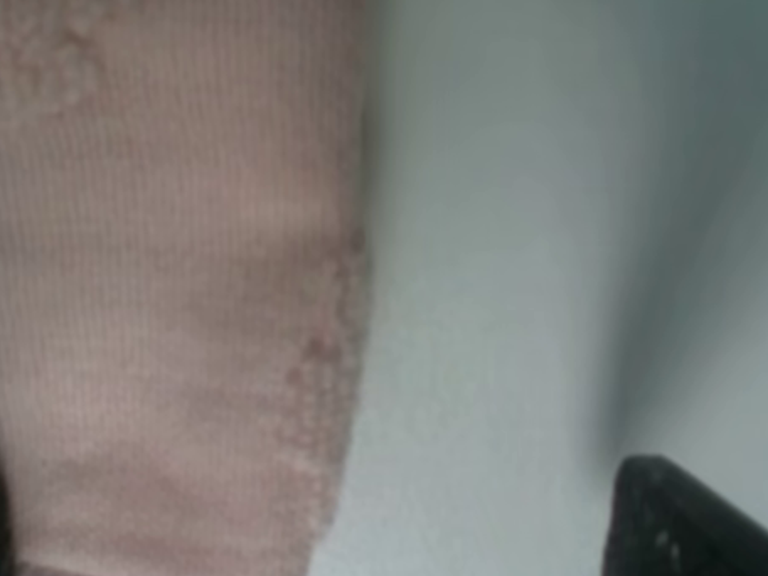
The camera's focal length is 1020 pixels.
Q1. The pink towel @ 42,85 sits on which side of the fingers, left or right?
A1. left

Q2. How far up or down in the gripper frame must the TCP shift to be aligned with the pink towel @ 42,85, in millimeters?
A2. up 52

